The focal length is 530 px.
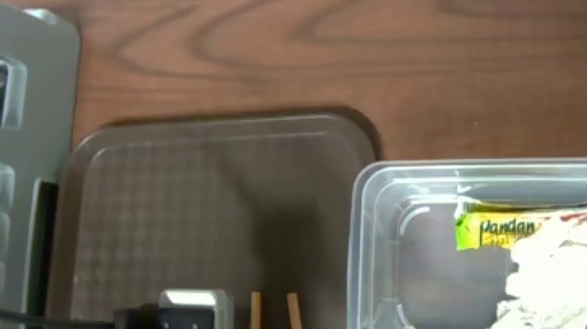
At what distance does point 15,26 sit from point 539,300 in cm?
49.4

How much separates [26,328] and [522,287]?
0.416 metres

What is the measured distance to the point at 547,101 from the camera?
0.404 metres

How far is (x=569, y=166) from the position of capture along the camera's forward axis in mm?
308

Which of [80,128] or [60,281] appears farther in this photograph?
[80,128]

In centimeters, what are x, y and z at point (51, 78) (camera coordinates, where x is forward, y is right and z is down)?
(53.3, -22.6, -8.0)

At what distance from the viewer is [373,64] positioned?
18.16 inches

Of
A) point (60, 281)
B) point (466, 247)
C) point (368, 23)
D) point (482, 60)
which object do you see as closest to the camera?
point (466, 247)

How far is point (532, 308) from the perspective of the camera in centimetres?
35.4

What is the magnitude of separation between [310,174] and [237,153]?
7.2 centimetres

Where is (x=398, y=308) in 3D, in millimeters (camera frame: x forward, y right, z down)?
(401, 82, 113)

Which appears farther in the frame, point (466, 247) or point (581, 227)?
point (466, 247)

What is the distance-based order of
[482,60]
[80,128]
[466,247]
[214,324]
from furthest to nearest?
[80,128], [482,60], [466,247], [214,324]

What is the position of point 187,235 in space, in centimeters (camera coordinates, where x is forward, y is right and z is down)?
(48.2, -9.2, 6.4)

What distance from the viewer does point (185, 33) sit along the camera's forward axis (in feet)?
1.751

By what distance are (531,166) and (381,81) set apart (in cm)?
17.3

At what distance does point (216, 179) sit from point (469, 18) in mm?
262

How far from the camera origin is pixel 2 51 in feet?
1.604

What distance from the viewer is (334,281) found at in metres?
0.430

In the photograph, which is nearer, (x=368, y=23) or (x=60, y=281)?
(x=368, y=23)

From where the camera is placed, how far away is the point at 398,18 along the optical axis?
18.25 inches

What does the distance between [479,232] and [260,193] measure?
19.0 centimetres

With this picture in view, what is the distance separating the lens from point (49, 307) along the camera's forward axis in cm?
50.1
